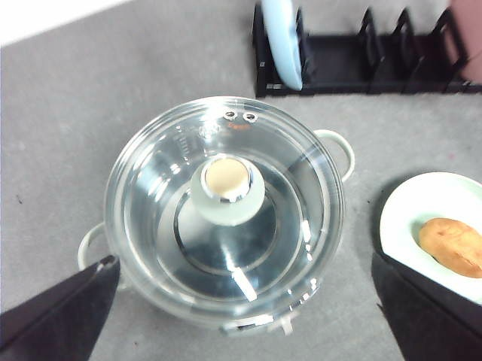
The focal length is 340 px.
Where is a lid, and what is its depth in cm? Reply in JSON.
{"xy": [224, 203], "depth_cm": 30.5}
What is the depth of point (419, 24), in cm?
65.2
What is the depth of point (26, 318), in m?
0.074
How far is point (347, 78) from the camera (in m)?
0.584
